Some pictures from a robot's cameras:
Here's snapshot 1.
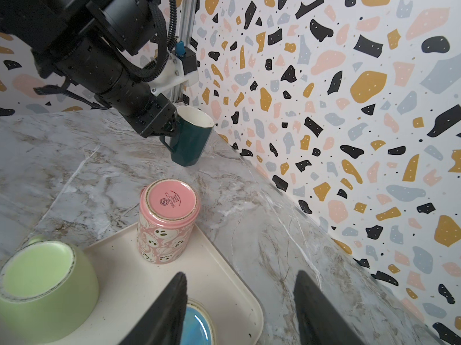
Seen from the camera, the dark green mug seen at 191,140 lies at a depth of 41.0 centimeters.
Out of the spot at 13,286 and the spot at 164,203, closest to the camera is the spot at 13,286.
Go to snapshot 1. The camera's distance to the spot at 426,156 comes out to 36.4 centimeters.
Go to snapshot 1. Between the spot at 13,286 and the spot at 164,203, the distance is 15.4 centimeters.
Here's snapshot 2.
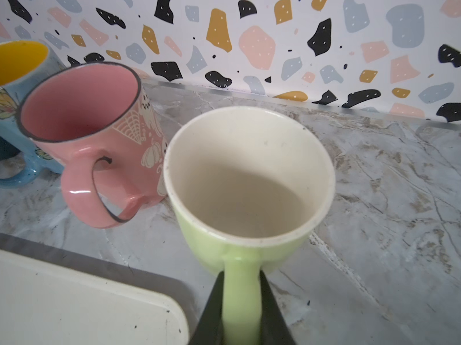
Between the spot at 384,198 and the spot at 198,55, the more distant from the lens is the spot at 198,55.
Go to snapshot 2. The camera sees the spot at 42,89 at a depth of 16.2 centimeters.
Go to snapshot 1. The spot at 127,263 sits 32.7 centimeters from the camera.
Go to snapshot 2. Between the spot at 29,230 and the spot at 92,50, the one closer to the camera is the spot at 29,230.
